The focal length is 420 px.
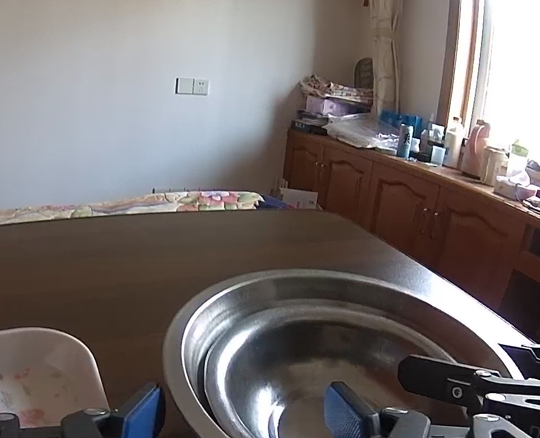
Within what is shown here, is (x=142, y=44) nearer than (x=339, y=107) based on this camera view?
Yes

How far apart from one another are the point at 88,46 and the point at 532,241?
201.0 centimetres

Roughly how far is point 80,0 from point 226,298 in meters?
2.08

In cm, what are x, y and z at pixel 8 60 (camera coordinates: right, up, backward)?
(-121.1, 82.5, -162.5)

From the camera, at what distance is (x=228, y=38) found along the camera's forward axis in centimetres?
208.7

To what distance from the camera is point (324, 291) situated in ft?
0.75

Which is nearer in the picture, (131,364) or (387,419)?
(387,419)

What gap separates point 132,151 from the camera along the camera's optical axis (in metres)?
2.05

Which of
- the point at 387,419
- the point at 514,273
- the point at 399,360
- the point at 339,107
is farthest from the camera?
the point at 339,107

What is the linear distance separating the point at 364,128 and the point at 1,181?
1762mm

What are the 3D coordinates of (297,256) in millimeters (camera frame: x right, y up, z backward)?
(29, -39, -442)

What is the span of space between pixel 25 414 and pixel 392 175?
1649mm

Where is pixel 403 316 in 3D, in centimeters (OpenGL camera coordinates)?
(7.6, -5.3, -22.6)

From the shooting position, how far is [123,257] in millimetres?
379

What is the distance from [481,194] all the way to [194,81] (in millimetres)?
1482

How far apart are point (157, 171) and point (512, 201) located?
5.456ft

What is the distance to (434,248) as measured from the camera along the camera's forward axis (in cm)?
146.0

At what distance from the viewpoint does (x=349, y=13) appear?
91.11 inches

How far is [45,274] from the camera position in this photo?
12.86 inches

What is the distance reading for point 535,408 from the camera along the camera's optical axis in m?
0.12

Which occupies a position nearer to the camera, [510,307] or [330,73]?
[510,307]

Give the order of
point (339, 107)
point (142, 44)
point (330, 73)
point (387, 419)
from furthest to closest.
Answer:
point (330, 73) → point (339, 107) → point (142, 44) → point (387, 419)

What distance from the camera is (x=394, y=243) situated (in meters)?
1.66
